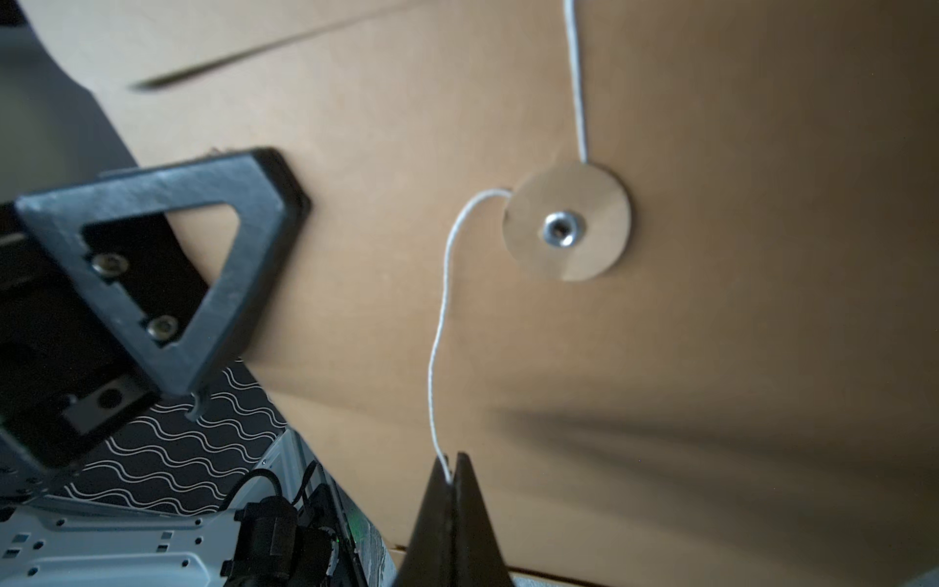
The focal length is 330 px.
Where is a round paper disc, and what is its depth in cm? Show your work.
Pixel: (566, 221)
Endpoints: (505, 209), (629, 232)
Span in the image = √((629 − 505)² + (232 − 209)²) = 126 px
Actual span ≈ 2.4 cm
Depth = focal length × actual span / span in the image = 330 × 2.4 / 126 = 6.3 cm
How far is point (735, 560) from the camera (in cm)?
11.2
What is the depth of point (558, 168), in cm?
5.9
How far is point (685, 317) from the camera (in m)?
0.069
